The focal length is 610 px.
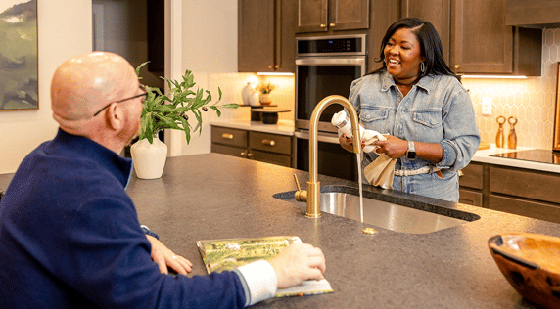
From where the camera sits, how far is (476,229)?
172cm

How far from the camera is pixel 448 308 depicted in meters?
1.15

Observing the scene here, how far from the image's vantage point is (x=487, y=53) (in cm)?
364

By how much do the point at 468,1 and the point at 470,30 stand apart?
17 centimetres

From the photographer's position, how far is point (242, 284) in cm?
115

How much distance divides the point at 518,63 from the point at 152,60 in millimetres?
4514

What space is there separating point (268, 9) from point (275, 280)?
4.29m

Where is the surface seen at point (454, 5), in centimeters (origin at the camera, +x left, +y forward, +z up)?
(-107, 375, 91)

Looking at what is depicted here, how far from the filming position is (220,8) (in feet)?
17.9

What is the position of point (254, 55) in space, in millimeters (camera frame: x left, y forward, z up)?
(228, 5406, 874)

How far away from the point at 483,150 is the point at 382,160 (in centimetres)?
158

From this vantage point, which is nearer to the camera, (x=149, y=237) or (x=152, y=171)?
(x=149, y=237)

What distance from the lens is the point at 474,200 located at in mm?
3498

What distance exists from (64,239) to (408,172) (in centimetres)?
158

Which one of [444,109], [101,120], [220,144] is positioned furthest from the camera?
[220,144]

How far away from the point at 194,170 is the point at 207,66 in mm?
2730

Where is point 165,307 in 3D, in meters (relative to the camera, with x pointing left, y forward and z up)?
(0.20, 1.08, -0.27)

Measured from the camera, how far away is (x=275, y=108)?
5530mm

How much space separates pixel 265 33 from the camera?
5258 mm

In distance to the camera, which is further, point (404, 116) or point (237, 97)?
point (237, 97)

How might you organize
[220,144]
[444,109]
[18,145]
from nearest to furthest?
[444,109]
[18,145]
[220,144]

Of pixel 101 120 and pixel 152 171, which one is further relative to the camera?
pixel 152 171

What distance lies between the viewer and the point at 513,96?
154 inches
